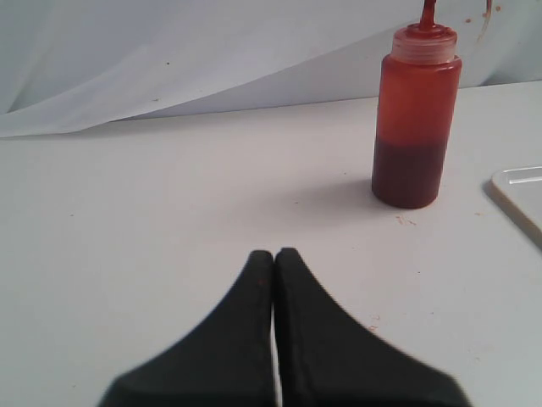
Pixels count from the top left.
camera depth of the tray seen at (x=518, y=192): 46 cm
the bottle seen at (x=417, y=126) observed depth: 41 cm
camera-nearest of the surface at (x=418, y=145) and the surface at (x=480, y=40): The surface at (x=418, y=145)
more remote of the surface at (x=312, y=197) and the surface at (x=406, y=334): The surface at (x=312, y=197)
closer one (the surface at (x=255, y=334), the surface at (x=441, y=346)): The surface at (x=255, y=334)
